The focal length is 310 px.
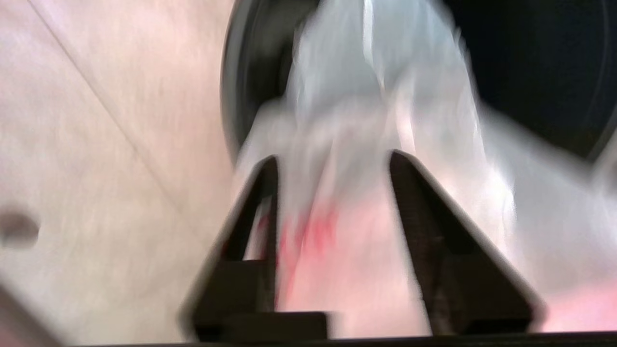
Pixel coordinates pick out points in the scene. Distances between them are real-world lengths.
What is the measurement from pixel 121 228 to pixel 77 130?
0.509ft

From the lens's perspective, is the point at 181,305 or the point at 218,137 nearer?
the point at 218,137

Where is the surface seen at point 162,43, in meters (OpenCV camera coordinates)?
(-0.189, -0.175, 0.408)

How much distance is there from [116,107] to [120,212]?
0.158 metres

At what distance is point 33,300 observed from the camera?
511 mm

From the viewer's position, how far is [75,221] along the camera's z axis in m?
0.474

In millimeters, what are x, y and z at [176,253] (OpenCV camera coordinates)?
(-211, 121, 504)

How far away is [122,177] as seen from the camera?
0.457 metres

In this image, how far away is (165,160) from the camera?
454 mm

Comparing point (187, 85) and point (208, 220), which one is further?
point (208, 220)

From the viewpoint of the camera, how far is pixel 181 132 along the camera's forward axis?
444 millimetres

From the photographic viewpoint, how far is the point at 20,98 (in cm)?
41.4

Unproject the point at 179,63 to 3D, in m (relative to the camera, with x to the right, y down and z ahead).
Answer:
(-0.170, -0.151, 0.416)

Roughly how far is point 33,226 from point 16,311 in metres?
0.144

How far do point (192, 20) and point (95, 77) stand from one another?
0.487ft

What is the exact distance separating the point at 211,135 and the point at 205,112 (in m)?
0.034

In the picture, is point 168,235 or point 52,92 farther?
point 168,235

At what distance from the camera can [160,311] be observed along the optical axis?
541 millimetres

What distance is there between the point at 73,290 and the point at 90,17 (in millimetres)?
421

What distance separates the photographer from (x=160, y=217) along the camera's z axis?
0.483 meters

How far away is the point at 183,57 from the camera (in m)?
0.414
